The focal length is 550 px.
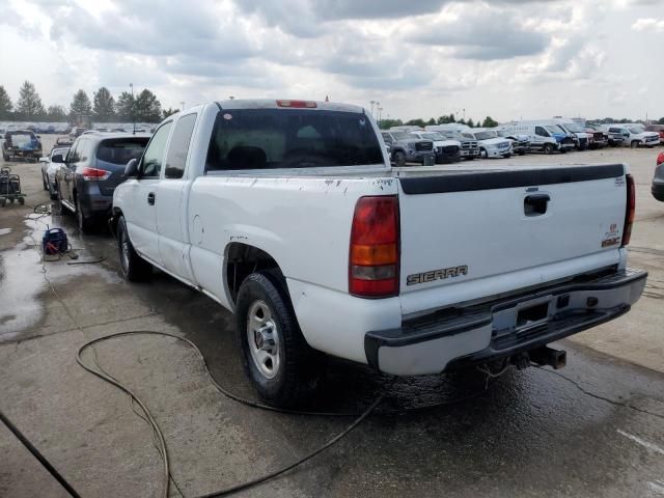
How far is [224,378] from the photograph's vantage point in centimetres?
400

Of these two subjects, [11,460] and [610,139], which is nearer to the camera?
[11,460]

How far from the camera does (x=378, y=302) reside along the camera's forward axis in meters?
2.63

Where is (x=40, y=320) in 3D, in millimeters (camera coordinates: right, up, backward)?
(-2814, -687, -5324)

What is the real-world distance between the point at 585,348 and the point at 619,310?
123 cm

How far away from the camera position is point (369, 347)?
2613mm

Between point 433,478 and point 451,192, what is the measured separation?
4.77ft

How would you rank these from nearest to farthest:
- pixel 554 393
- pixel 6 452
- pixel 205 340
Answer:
pixel 6 452 → pixel 554 393 → pixel 205 340

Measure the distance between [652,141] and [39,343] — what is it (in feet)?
146

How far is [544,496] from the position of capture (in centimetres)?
265

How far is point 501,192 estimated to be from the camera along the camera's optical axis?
9.52ft

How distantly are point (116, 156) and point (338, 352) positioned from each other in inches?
321

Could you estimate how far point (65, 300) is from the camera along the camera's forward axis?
597 cm

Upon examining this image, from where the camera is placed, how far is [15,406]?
3602mm

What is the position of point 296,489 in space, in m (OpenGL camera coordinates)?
(-0.18, -1.20, -2.74)

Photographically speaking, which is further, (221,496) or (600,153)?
(600,153)

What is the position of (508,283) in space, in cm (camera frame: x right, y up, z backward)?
(97, -19, -302)

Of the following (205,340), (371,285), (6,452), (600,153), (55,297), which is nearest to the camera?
(371,285)

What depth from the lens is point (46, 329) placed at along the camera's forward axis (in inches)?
199

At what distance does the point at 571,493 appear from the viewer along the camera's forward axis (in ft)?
8.78

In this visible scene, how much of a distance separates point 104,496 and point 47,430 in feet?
2.76

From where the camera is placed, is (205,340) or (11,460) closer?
(11,460)

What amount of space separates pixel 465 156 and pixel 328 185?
3024cm
